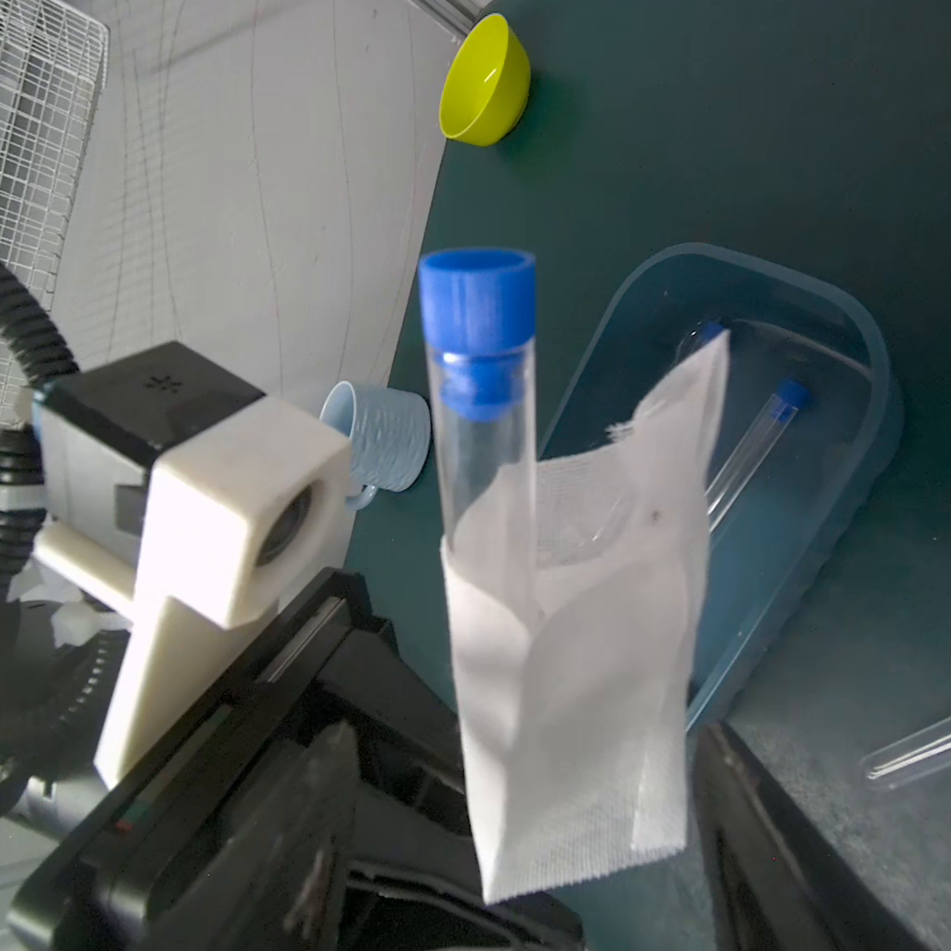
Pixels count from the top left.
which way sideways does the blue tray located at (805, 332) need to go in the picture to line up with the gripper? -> Left
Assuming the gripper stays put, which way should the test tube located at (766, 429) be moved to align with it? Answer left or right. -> Left
